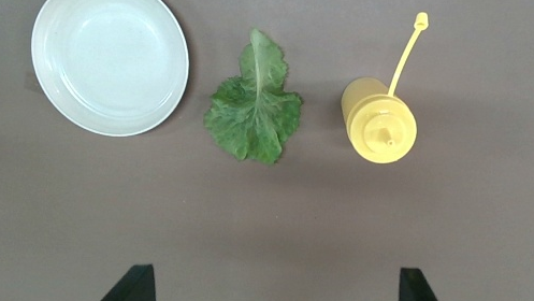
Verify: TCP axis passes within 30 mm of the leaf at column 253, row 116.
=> No.
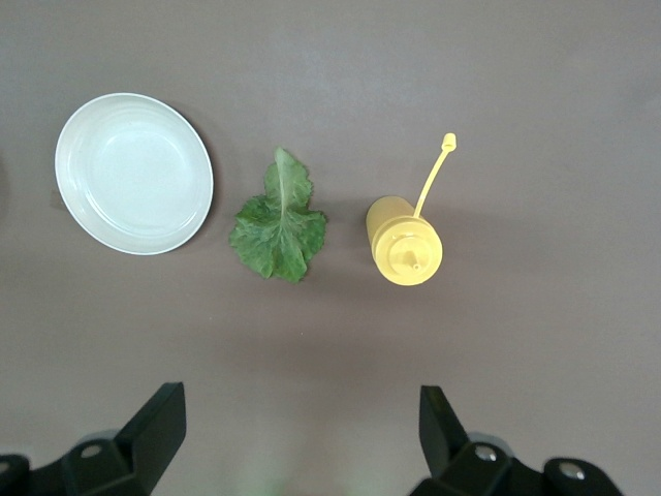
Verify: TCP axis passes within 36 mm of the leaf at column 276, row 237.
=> No.
